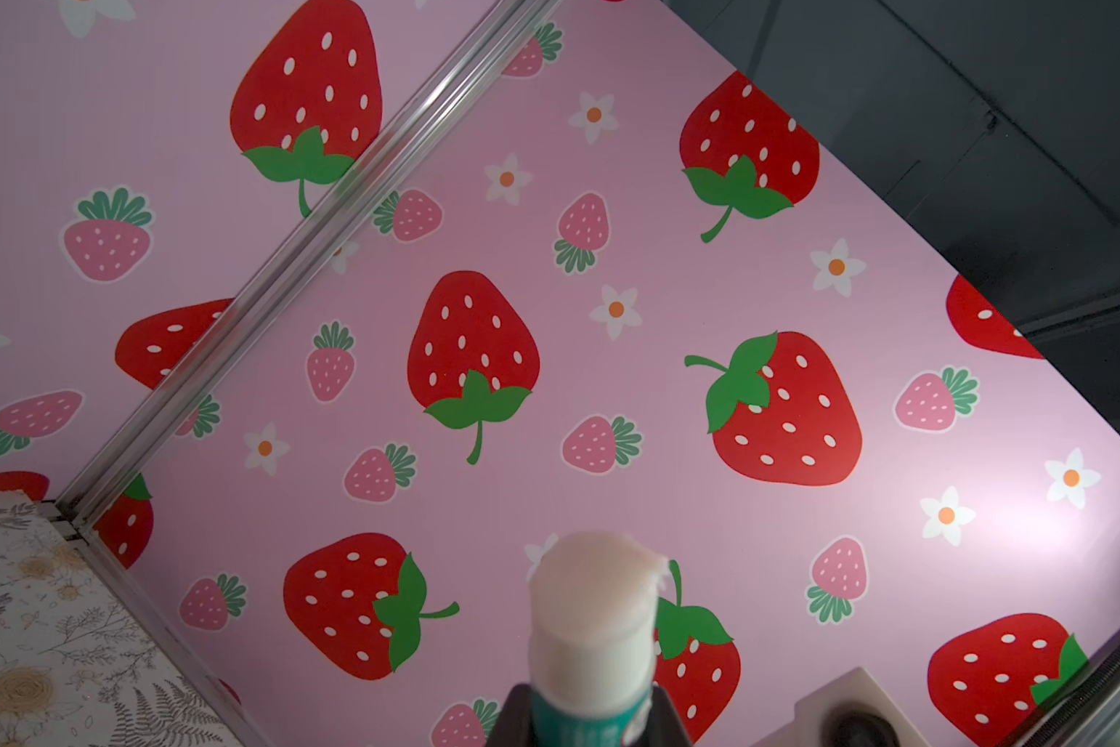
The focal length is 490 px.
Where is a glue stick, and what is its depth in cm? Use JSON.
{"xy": [573, 671], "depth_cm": 6.7}
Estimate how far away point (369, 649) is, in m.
0.60
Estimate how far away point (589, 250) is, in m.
0.60
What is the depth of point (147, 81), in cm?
41.1
